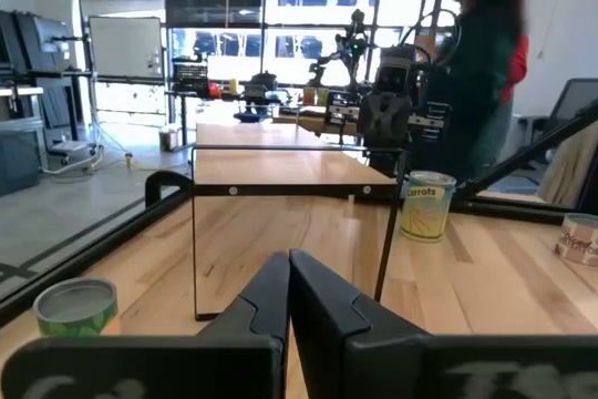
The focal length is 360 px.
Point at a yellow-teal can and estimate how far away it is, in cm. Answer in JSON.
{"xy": [431, 184], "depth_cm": 55.1}
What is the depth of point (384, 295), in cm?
42.8
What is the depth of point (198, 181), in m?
0.34
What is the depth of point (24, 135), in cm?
319.7
